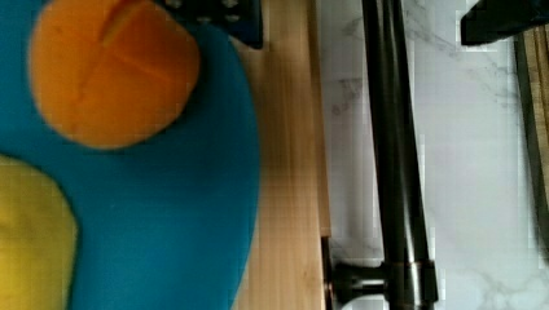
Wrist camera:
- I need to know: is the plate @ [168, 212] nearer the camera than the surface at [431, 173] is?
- yes
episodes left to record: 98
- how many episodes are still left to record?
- There are 98 episodes left to record.
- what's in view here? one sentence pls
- A close view of a blue, plate-like surface holding an orange rounded object and a yellow one, with a light wood edge, a shiny dark bar and white marble-patterned surface to the right.
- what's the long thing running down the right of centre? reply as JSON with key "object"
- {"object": "dark metal bar handle"}
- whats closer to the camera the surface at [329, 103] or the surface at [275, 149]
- the surface at [275, 149]
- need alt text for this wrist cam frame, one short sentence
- An orange item and a yellow item on a blue surface, next to a dark metal bar over white marble.
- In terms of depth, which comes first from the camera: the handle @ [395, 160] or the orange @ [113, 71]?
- the orange
